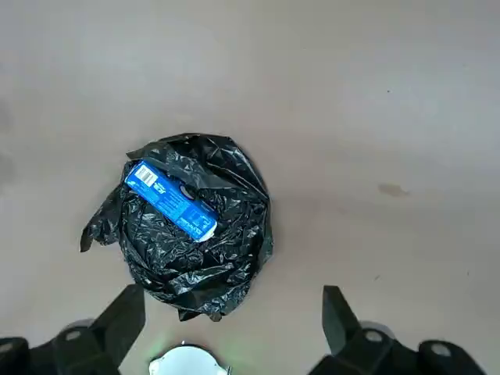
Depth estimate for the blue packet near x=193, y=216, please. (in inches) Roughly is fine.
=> 22in, roughly.
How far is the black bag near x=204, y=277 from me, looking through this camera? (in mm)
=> Looks like 633mm.
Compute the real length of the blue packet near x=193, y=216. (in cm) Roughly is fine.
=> 19cm.
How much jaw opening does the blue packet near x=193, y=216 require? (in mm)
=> roughly 56mm
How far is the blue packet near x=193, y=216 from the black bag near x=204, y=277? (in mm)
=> About 150mm, straight-line.
